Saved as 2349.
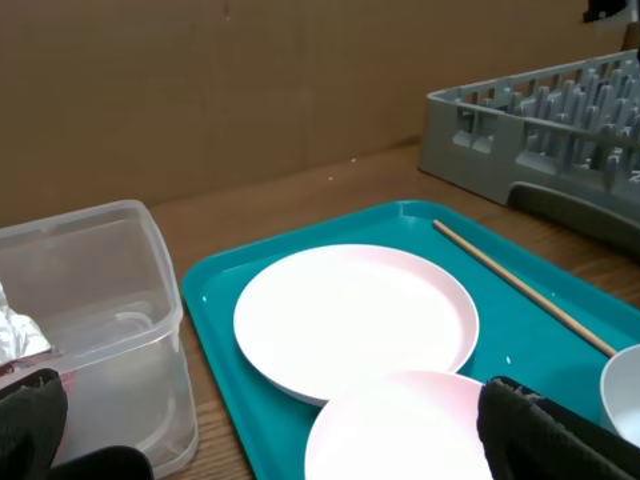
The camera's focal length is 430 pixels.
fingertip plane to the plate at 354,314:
22.7 centimeters
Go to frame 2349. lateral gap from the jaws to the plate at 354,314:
right: 6.6 centimeters
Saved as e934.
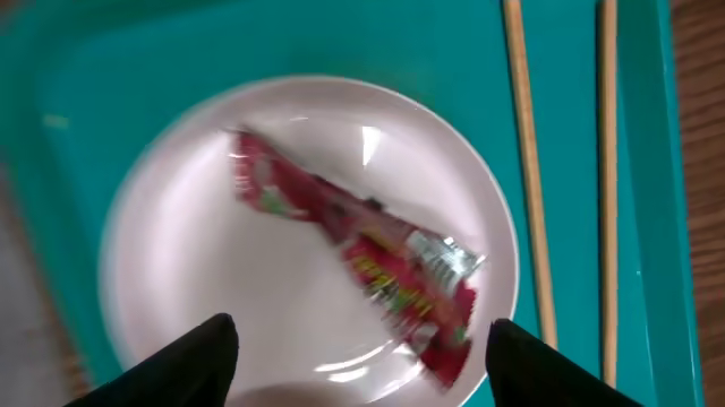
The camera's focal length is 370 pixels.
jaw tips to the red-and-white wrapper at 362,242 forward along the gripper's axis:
5.7 centimeters
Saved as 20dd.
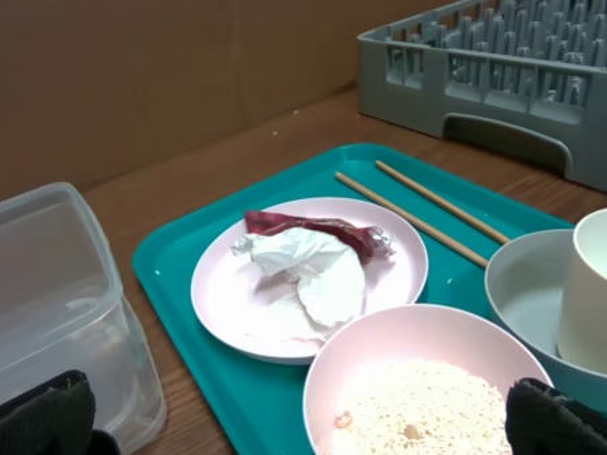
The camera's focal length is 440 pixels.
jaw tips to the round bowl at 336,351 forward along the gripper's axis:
12.9 centimeters
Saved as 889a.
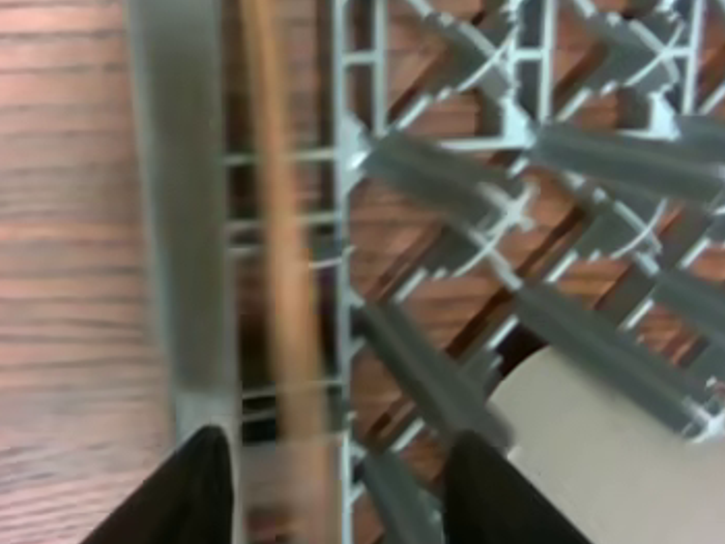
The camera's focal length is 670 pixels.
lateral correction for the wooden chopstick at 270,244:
left: 2.0 centimeters
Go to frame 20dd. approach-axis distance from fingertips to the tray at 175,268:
27.6 centimeters
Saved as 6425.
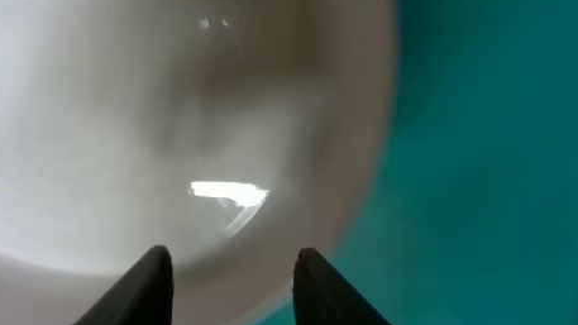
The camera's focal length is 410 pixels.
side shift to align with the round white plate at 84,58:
left: 3.9 centimeters
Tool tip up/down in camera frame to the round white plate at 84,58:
up
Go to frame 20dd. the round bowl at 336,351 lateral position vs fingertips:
right: 2.1 centimeters
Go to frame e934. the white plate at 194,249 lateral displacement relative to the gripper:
left: 8.1 centimeters
